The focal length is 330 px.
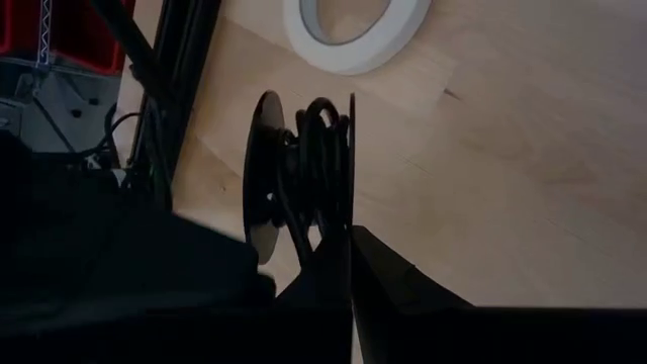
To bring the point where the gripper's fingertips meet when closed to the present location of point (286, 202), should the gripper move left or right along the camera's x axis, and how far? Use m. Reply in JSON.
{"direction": "left", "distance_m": 0.023}

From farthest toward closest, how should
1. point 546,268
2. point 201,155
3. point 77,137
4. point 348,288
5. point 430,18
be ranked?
point 77,137 → point 201,155 → point 430,18 → point 546,268 → point 348,288

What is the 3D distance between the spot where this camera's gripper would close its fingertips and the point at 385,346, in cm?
4.1

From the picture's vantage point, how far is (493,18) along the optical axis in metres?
0.178

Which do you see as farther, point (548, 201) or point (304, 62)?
point (304, 62)

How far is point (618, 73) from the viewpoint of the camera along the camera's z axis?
0.153 metres

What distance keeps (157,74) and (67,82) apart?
9.818ft

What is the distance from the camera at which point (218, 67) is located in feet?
1.058

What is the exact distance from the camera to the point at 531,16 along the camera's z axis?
169 millimetres

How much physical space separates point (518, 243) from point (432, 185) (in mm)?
58

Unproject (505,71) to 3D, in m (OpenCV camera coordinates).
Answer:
(0.099, -0.062, 0.178)

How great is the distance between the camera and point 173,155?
14.83 inches

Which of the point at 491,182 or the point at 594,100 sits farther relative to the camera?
the point at 491,182

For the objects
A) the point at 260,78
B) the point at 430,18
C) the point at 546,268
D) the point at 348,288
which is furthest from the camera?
the point at 260,78

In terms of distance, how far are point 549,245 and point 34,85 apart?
2.966 m

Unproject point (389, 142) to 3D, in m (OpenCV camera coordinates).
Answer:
(0.044, -0.029, 0.223)

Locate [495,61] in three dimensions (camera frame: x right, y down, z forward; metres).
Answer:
(0.094, -0.068, 0.180)

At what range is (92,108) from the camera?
7.610 ft

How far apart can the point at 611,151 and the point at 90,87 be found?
290.0 cm

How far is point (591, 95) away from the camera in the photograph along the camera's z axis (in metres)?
0.159

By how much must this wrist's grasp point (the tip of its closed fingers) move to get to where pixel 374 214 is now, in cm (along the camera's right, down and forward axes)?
(2.5, 0.3, 12.7)

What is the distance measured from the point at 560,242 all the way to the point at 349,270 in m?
0.156

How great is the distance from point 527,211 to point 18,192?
0.705ft

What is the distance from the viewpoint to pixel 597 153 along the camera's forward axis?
0.160 meters

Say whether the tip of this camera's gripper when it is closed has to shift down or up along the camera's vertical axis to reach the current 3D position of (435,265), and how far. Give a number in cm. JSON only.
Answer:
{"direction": "down", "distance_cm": 3.4}

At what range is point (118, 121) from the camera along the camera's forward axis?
429 millimetres

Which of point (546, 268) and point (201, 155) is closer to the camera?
point (546, 268)
